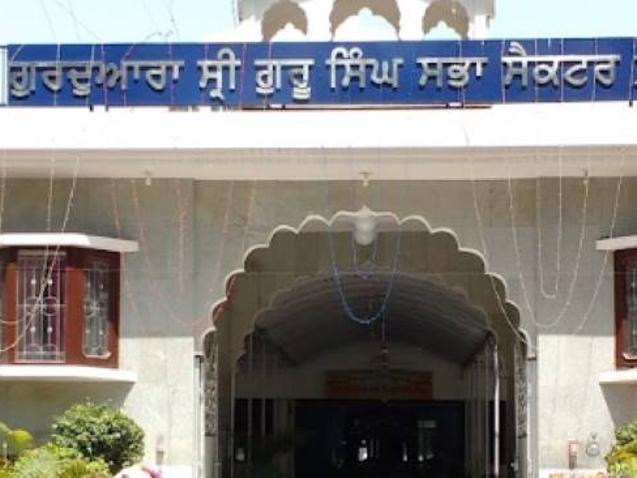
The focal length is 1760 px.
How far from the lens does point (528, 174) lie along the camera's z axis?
22921 millimetres

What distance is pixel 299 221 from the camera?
23.5 metres

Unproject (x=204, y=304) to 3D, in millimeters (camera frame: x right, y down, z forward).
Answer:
(-1516, 876, 23573)

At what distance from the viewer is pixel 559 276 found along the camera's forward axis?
2306 centimetres

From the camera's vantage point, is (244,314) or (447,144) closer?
(447,144)

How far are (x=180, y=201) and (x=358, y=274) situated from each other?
4616 mm

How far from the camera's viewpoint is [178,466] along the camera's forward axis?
2319 cm

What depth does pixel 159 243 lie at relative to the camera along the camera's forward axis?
23543mm

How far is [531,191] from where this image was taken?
76.4 feet

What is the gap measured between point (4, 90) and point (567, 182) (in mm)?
7461

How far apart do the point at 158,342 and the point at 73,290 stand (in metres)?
1.33

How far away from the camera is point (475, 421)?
36.5 metres

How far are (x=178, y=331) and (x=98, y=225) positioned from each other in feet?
5.76

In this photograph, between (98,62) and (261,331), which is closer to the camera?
(98,62)

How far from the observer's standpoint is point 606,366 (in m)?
22.8

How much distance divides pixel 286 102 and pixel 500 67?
9.26 feet

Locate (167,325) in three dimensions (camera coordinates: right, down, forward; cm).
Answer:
(-199, 115, 2345)

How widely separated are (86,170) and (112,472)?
3960 mm

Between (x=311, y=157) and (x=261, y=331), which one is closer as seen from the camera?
(x=311, y=157)

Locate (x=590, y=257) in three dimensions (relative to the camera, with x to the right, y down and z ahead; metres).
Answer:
(3.57, 0.25, 22.99)

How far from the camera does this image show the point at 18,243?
75.5 feet
